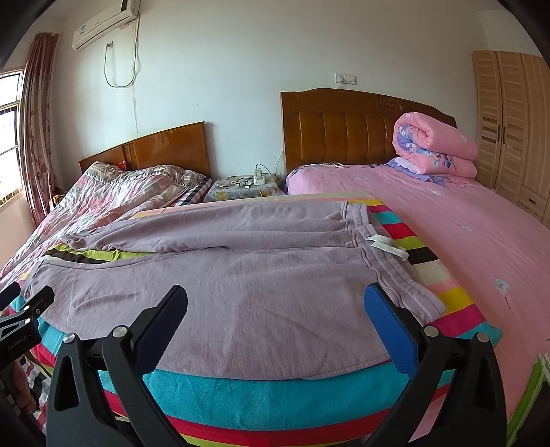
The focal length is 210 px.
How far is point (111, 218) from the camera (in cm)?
92.7
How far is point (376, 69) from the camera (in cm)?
131.0
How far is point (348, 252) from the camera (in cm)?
36.8
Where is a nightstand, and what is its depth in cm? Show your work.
Position in the image: (237, 186)
Edge pixels: (209, 190), (276, 184)
Size in pixels = sqrt((276 - 209)^2 + (190 - 184)^2) = 67 px
True size: about 48.3 cm
Distance = focal length * true size / size in pixels = 210 * 48.3 / 67 = 151.4 cm
